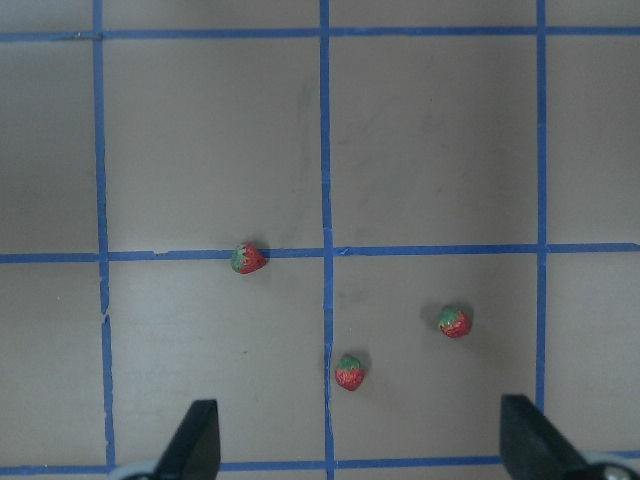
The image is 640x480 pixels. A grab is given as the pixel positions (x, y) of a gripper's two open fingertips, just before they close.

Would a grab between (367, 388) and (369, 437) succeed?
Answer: No

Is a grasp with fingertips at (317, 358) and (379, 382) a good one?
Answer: Yes

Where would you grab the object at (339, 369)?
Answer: [[325, 376], [371, 364]]

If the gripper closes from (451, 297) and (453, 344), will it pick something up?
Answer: Yes

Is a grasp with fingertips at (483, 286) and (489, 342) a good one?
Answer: No

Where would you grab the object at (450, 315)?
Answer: [[437, 340], [465, 302]]

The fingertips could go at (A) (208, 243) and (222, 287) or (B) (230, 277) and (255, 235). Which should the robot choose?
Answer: B

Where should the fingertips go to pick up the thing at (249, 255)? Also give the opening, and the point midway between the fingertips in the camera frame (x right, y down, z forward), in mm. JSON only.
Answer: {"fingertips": [[233, 238], [261, 278]], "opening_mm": 53, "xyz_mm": [-79, 19, 499]}

